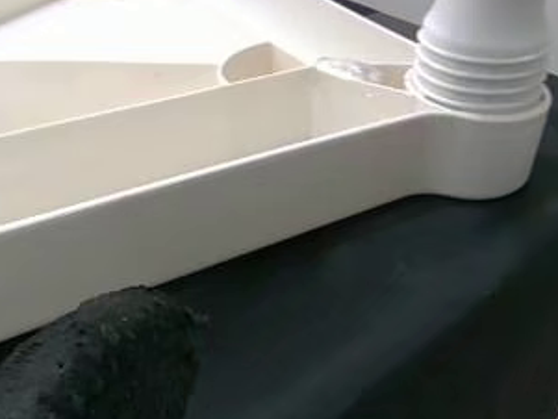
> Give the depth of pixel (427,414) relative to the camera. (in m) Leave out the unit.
0.248
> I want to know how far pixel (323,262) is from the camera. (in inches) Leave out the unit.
10.7
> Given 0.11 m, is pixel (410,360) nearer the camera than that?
no
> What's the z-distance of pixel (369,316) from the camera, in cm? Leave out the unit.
24.7
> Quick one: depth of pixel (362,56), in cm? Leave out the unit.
37.4
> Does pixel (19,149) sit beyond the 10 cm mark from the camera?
yes
